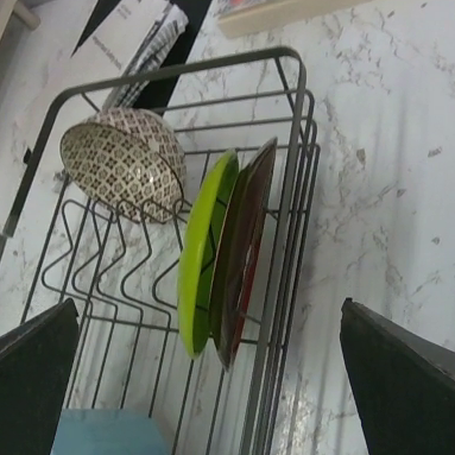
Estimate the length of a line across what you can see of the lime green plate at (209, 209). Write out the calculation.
Physical span ≈ 12.1 cm
Edge pixels: (185, 348), (219, 160)
Span in pixels = √((219 - 185)² + (348 - 160)²) = 191 px
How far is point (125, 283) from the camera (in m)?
0.467
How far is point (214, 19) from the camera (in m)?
0.530
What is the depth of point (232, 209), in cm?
26.6
